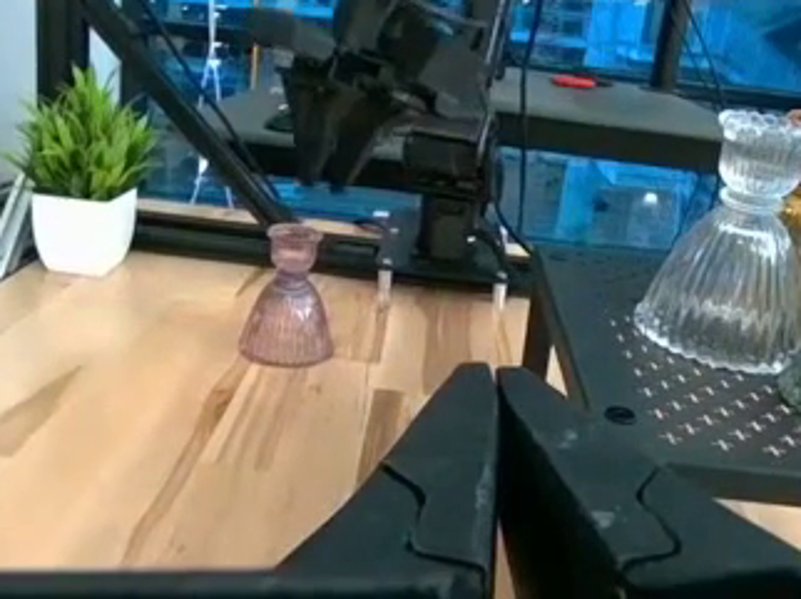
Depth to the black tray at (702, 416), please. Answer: about 26.1 centimeters
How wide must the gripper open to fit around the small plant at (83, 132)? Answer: about 10.0 centimeters
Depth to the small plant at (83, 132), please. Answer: about 66.1 centimeters
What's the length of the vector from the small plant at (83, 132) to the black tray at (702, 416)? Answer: about 56.8 centimeters
